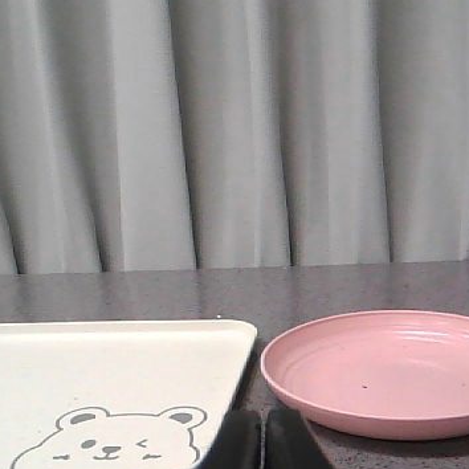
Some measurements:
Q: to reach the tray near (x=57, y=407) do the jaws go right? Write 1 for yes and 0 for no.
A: 0
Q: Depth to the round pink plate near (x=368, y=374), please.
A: 49.6 cm.
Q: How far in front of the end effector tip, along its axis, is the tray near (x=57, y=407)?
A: 31.8 cm.
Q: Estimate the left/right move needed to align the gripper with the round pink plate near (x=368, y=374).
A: Right 8.4 cm.
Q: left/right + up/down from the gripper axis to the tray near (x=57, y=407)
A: Left 14.6 cm, down 17.7 cm.
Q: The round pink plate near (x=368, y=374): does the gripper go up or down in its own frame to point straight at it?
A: Down.
